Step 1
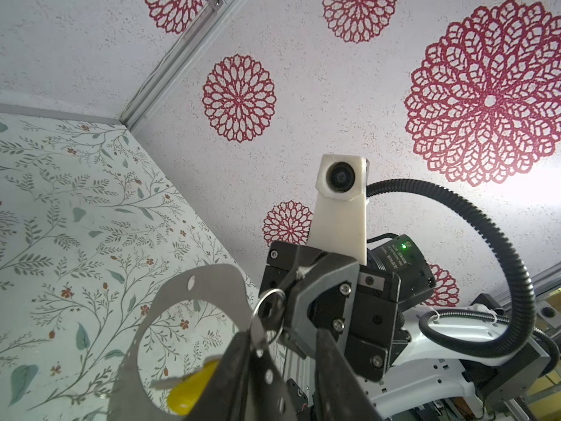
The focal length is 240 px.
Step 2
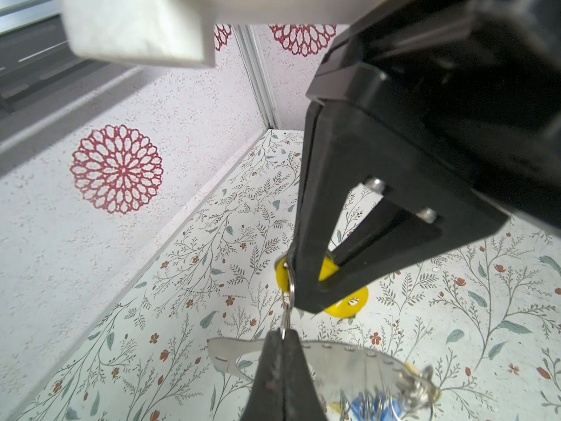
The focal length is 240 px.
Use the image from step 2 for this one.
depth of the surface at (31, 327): 41.9 cm
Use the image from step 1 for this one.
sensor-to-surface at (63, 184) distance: 40.0 cm
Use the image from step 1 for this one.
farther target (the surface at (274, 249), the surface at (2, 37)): the surface at (2, 37)
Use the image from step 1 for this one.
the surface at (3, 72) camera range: 39.1 cm
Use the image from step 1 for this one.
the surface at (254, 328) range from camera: 9.5 cm
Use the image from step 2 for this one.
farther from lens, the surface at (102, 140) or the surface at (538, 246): the surface at (102, 140)
